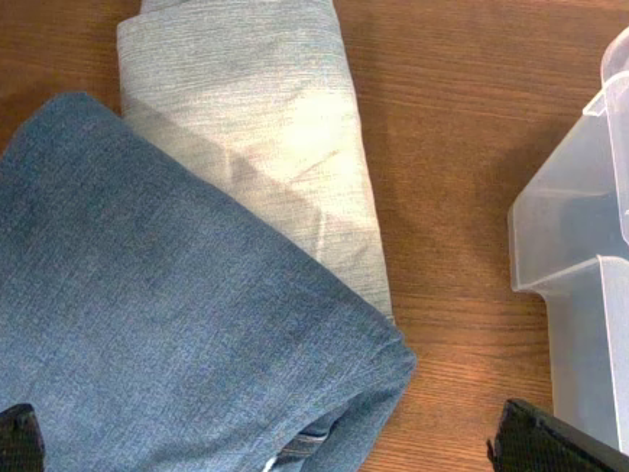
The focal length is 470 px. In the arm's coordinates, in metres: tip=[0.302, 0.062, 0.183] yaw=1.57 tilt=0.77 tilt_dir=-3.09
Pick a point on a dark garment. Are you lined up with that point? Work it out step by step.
Dark garment: at (119, 306)
Where the gripper would land if lowered straight down: (283, 420)
Offset right in the picture ≈ -0.079 m
Offset up in the picture ≈ 0.051 m
Picture right, in the arm's axes = (cos(yaw), sin(yaw)) = (cos(1.57), sin(1.57)) = (0.001, 1.000)
Picture up, in the arm's axes = (-sin(yaw), cos(yaw)) = (-1.000, 0.001)
Move = offset right × picture right + offset up × picture up = -0.079 × (0.001, 1.000) + 0.051 × (-1.000, 0.001) = (-0.051, -0.079) m
Target = tip + move = (0.302, 0.062) + (-0.051, -0.079) = (0.251, -0.017) m
Length of the move = √((-0.051)² + (-0.079)²) = 0.094 m
Lined up (within 0.02 m)? 0.094 ≥ 0.02, so no
